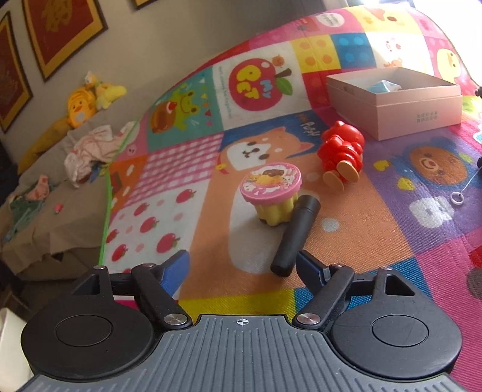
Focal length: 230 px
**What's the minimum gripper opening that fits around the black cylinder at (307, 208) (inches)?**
0.7 inches.

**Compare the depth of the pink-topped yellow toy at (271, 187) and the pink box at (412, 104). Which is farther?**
The pink box.

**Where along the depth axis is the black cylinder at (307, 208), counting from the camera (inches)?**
7.2 inches.

